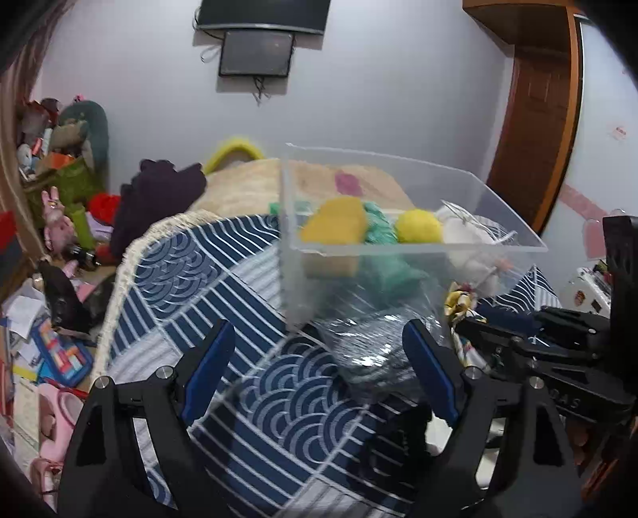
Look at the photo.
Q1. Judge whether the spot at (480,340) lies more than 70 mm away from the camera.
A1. Yes.

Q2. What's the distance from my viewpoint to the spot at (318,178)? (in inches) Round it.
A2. 10 in.

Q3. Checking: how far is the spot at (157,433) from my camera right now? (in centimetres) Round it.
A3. 4 cm.

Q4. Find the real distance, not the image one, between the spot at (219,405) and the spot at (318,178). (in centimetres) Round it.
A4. 23 cm.

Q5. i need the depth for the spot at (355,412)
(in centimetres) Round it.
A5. 13 cm.

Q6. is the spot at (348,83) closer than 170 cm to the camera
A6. Yes.

